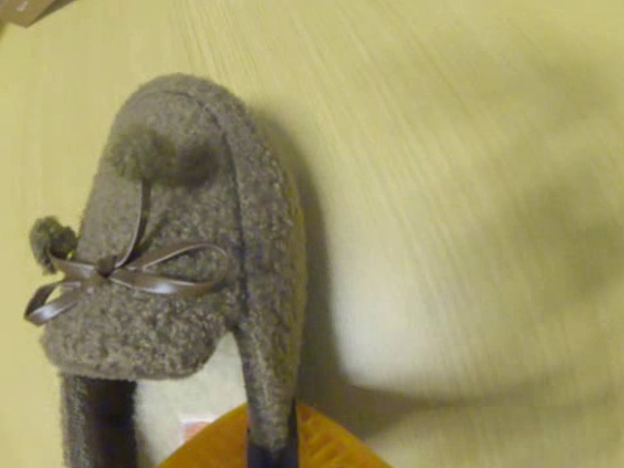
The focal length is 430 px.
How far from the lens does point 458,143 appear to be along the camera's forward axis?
0.19 m

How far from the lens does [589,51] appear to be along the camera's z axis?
7.42 inches

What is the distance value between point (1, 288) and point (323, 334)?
8.76 inches

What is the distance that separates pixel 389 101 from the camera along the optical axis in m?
0.21

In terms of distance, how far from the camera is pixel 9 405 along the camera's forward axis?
209 millimetres

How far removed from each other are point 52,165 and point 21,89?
0.396 ft

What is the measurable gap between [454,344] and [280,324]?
80mm

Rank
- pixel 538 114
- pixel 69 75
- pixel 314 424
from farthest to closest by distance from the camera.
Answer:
pixel 69 75 → pixel 538 114 → pixel 314 424

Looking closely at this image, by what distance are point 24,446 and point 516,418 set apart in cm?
28.4

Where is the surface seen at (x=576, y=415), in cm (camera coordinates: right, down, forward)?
(11.5, 8.6, 14.2)

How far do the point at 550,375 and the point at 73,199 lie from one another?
0.28 meters

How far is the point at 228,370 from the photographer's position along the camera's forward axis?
0.18 m

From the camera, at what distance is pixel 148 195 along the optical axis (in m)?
0.14

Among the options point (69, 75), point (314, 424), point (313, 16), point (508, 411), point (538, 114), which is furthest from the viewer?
point (69, 75)

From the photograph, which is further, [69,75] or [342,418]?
[69,75]

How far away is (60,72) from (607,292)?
396mm

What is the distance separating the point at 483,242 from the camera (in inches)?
7.01

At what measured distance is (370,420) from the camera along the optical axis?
0.16 metres

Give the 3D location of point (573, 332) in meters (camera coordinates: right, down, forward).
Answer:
(0.113, 0.047, 0.155)

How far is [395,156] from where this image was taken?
19.9 centimetres

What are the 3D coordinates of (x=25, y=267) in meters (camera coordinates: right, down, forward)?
(-0.186, 0.024, 0.235)

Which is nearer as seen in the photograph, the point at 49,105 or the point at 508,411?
the point at 508,411

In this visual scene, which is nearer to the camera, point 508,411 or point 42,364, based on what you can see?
point 508,411
